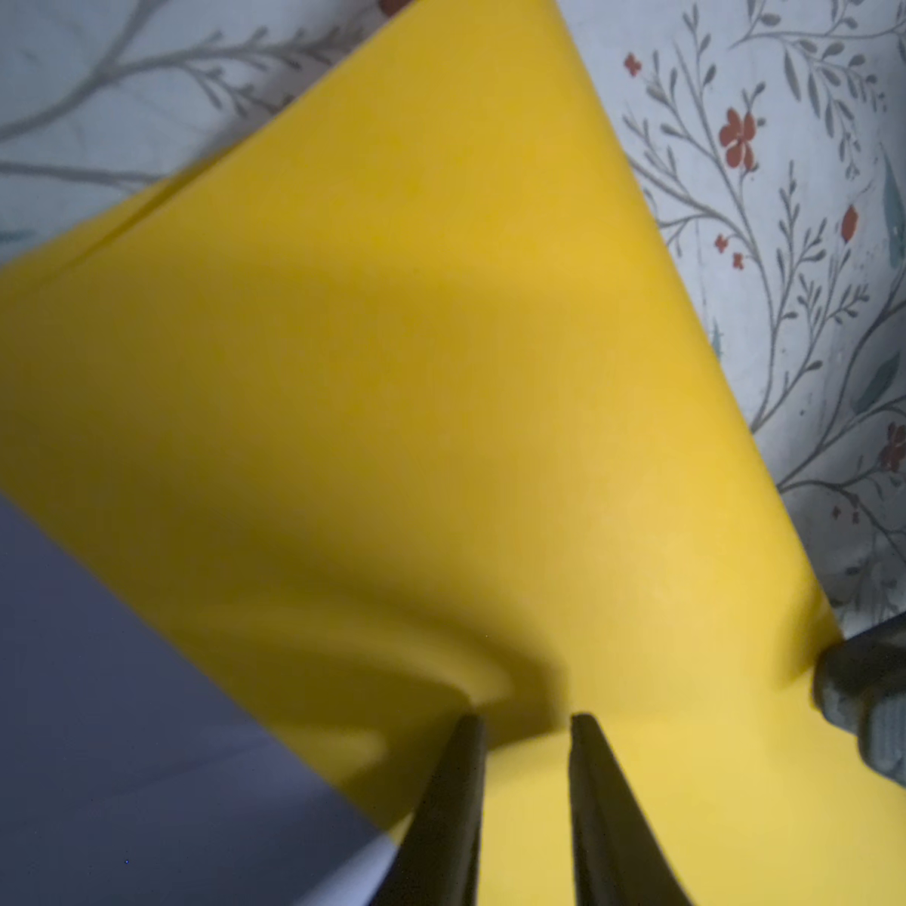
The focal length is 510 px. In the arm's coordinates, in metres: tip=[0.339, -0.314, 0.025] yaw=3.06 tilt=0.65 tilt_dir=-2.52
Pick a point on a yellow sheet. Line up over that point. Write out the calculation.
Yellow sheet: at (349, 394)
Spot straight below the gripper: (520, 736)
Error right in the image ~ -0.030 m
Error up in the image ~ 0.059 m
Image right, in the arm's axes = (cos(yaw), sin(yaw)) = (cos(3.06), sin(3.06)) = (-0.997, 0.082)
Image up, in the arm's axes = (-sin(yaw), cos(yaw)) = (-0.082, -0.997)
Move = error right * image right + error up * image up = -0.030 * (-0.997, 0.082) + 0.059 * (-0.082, -0.997) = (0.025, -0.061) m
Goal = tip + move = (0.339, -0.314) + (0.025, -0.061) = (0.364, -0.375) m
Distance to move = sqrt(0.025**2 + (-0.061)**2) = 0.066 m
Lined up before moving (within 0.02 m)? 0.066 >= 0.02, so no
